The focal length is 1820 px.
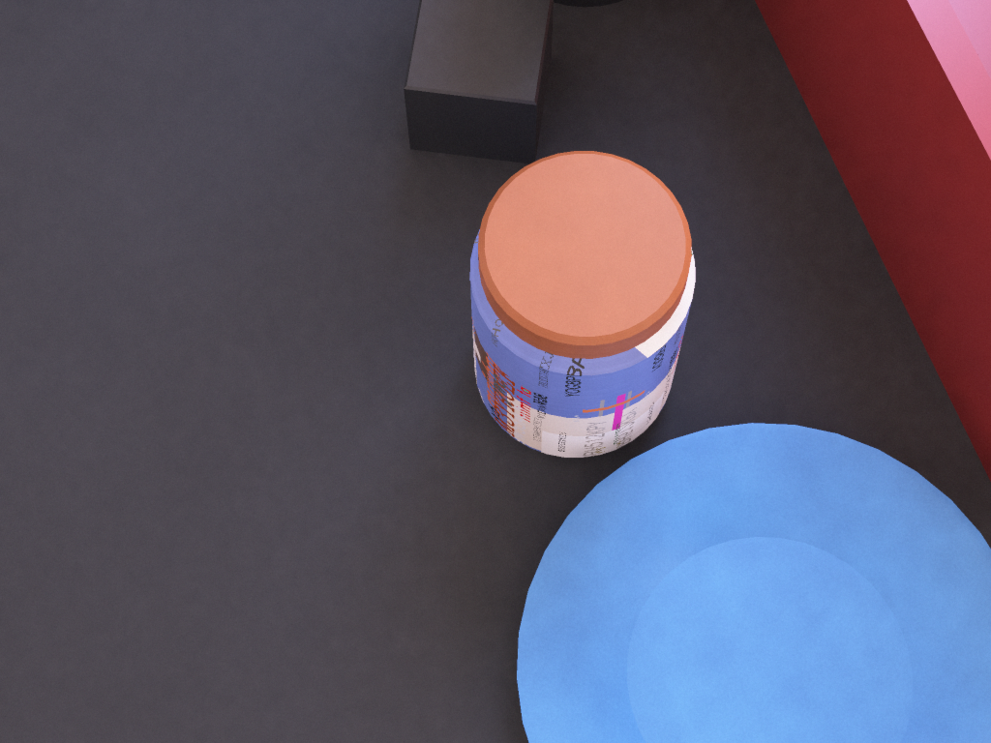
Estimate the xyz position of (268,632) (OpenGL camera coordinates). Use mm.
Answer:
(-77, -88, -616)

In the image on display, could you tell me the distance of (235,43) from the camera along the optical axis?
69.7 cm

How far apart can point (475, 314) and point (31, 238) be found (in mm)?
192

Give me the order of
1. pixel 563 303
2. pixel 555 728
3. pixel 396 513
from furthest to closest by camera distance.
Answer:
pixel 396 513, pixel 555 728, pixel 563 303

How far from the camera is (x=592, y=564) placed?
0.610m

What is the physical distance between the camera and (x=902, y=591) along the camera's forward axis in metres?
0.612

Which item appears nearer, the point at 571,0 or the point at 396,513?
the point at 396,513

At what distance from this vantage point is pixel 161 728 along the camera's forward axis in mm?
605

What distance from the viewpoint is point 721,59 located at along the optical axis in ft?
2.273

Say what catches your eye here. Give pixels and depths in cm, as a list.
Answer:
- jar (580, 302): 54.2 cm

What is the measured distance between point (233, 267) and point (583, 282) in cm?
17.1

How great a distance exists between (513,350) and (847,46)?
170 mm

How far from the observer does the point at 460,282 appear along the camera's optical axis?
0.661m

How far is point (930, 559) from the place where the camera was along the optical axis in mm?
611

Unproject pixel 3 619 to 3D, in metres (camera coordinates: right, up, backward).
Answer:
(-0.167, -0.084, -0.618)

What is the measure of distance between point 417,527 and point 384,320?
7.9 centimetres

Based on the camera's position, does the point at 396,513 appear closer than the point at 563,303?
No

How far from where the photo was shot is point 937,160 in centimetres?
58.2
